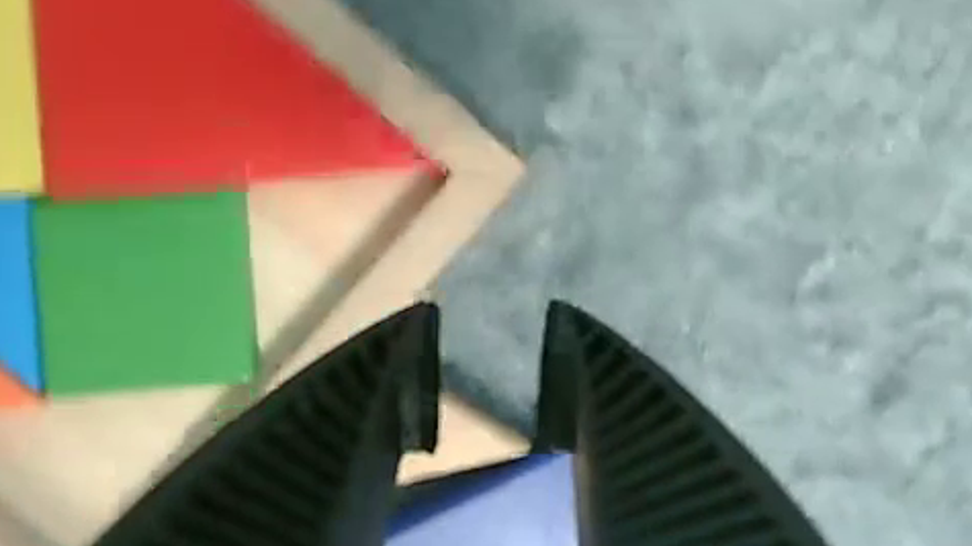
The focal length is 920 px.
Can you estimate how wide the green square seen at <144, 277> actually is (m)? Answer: ~0.035m
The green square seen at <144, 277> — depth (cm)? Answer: ~15.9cm
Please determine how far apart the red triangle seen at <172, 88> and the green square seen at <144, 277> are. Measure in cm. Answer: ~3.3cm
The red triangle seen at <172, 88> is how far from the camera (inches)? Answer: ~6.3in
